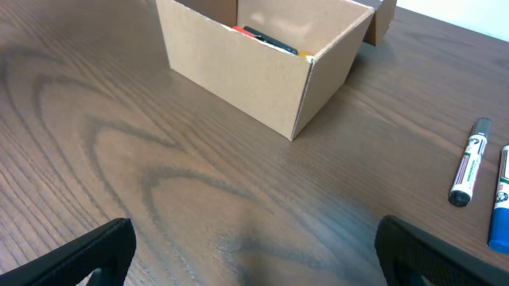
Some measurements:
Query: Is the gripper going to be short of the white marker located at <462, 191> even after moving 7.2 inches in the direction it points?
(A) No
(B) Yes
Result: (A) No
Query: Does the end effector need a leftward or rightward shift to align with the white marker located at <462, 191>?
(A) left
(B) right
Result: (B) right
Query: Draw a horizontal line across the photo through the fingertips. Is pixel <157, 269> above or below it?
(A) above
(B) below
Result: (B) below
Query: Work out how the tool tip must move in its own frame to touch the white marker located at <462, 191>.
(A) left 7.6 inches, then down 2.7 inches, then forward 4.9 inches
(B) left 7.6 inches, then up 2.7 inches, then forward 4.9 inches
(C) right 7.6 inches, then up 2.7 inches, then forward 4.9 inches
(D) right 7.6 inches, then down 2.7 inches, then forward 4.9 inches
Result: (D) right 7.6 inches, then down 2.7 inches, then forward 4.9 inches
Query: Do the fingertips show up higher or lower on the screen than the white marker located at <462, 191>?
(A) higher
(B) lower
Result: (B) lower
